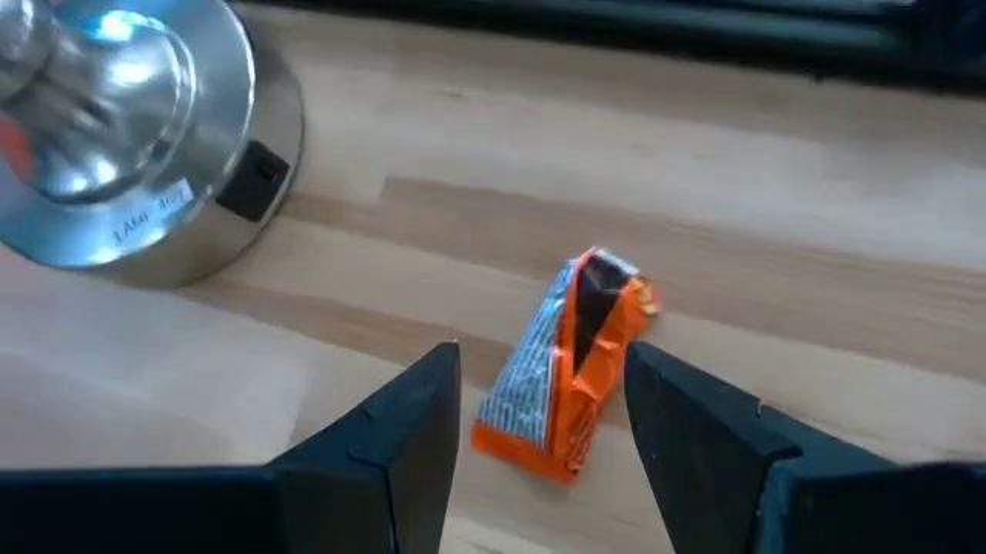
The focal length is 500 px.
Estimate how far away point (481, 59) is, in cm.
21.1
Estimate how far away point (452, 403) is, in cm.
9.1
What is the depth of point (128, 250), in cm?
17.7
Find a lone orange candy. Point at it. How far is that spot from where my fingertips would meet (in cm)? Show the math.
Where the fingertips would meet: pixel (551, 361), depth ≈ 10.9 cm
Lone orange candy: pixel (563, 370), depth ≈ 16.3 cm
Forward = object depth − fingertip depth = 16.3 − 10.9 = 5.4 cm
Right of the fingertips ≈ 0.9 cm
Down from the fingertips ≈ 1.2 cm
Distance = √(forward² + right² + down²) = √(5.4² + 0.9² + 1.2²) = 5.6 cm
